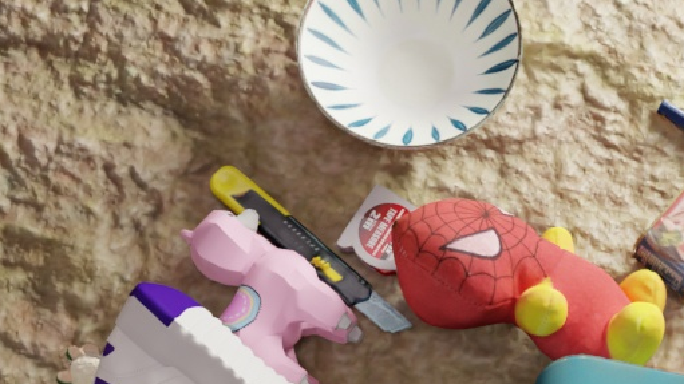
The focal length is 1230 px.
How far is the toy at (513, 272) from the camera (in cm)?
92.2
